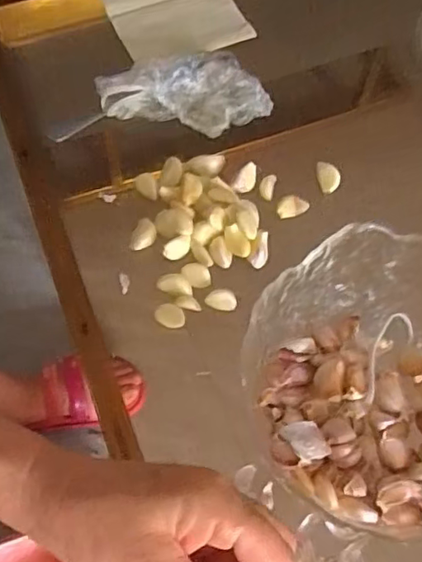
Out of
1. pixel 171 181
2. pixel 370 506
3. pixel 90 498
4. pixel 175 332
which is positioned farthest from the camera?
pixel 175 332

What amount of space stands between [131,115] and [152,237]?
132 mm

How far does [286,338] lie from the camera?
0.397 m

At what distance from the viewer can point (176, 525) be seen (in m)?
0.229

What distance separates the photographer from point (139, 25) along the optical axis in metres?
0.573

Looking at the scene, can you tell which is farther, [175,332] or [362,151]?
[362,151]

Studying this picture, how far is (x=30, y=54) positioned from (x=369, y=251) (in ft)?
1.514

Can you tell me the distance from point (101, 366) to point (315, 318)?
19.0 cm

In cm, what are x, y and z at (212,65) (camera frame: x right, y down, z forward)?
(0.0, -19.7, 52.1)

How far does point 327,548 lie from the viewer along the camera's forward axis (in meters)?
0.347

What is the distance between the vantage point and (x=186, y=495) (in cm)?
23.2

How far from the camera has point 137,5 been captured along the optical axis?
1.918 ft

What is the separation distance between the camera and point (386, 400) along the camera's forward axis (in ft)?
1.230

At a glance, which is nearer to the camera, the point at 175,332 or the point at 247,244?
the point at 247,244

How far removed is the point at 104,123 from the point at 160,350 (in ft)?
1.372

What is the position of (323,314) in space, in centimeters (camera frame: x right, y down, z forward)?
(8.2, 2.6, 41.3)

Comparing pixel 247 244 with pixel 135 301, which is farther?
pixel 135 301

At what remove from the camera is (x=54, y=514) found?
22.6 cm

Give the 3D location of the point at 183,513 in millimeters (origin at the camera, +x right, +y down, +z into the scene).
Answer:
(-12, 100, 230)

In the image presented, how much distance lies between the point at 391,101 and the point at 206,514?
93.1 cm

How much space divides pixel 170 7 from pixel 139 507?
1.714ft

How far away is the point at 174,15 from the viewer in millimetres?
585

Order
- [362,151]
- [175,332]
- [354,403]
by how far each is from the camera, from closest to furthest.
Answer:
[354,403]
[175,332]
[362,151]
